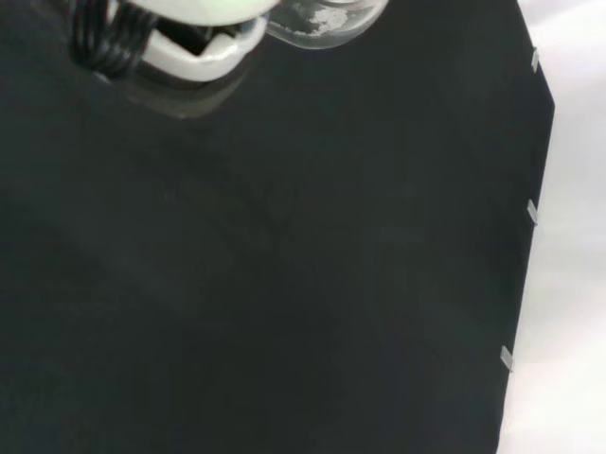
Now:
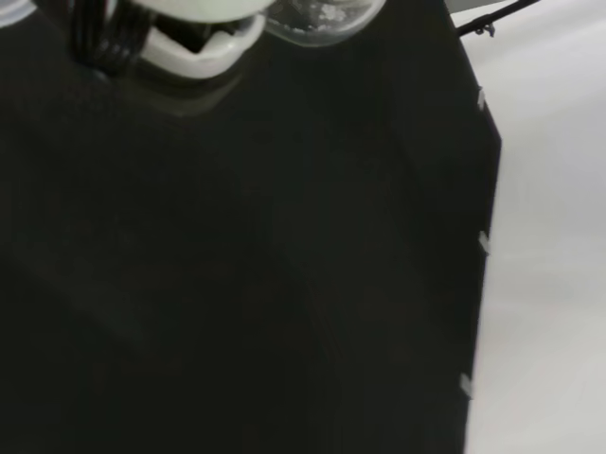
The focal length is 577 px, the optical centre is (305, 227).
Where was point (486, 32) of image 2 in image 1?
out of view
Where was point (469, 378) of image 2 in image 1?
[510, 351]
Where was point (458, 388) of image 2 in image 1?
[500, 360]
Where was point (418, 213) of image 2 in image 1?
[466, 179]
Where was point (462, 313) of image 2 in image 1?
[506, 284]
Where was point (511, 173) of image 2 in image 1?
[564, 140]
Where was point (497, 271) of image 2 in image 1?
[545, 243]
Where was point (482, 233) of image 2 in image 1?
[531, 201]
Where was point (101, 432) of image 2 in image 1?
[142, 393]
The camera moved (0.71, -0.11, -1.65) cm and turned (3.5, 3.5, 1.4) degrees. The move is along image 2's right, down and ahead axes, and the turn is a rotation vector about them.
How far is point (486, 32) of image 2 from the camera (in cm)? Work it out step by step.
Same point in image 1: out of view, so can't triangulate
Depth by eye: about 121.5 cm
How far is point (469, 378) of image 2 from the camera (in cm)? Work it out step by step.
Same point in image 1: (510, 351)
Lens distortion: small
Corrected for the turn = (510, 351) rotated by (-3.5, -3.5, -1.4) degrees = (477, 381)
Parallax in x = 477 - 469 = 8 px, too small to triangulate
Depth by eye: about 82.6 cm
